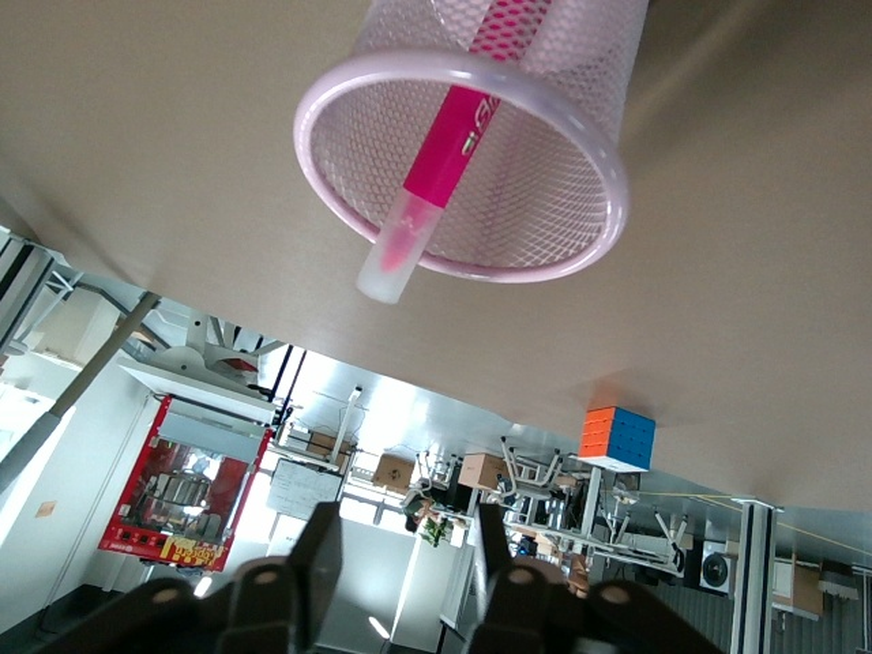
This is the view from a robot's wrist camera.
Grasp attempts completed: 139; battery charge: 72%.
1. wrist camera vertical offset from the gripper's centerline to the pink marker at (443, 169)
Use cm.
10.9 centimeters up
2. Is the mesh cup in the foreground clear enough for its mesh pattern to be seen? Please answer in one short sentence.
Yes, the mesh pattern of the cup is clearly visible.
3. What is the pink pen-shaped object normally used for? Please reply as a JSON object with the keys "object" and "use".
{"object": "pink marker", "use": "writing, drawing or highlighting"}
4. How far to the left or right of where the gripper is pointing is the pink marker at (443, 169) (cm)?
1.1 centimeters right
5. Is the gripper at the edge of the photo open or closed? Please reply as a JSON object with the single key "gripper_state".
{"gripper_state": "open"}
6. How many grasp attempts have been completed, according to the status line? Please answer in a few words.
139 grasp attempts
